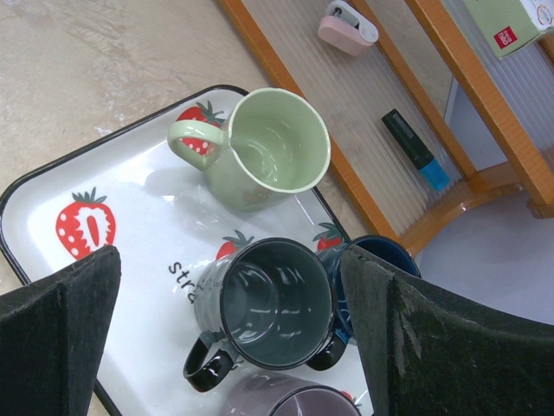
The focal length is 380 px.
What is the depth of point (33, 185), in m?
0.29
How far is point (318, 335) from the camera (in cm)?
27.1
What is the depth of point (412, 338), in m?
0.09
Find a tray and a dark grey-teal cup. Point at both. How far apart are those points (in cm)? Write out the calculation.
Tray: at (157, 216), depth ≈ 33.3 cm
Dark grey-teal cup: at (264, 295), depth ≈ 34.2 cm
Gap in the image plane ≈ 11.9 cm
Depth gap = 34.2 − 33.3 = 0.9 cm
Straight-line distance = √(gap in the image plane² + depth gap²) = √(11.9² + 0.9²) = 11.9 cm
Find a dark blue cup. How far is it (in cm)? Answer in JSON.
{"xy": [382, 246], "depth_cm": 31.2}
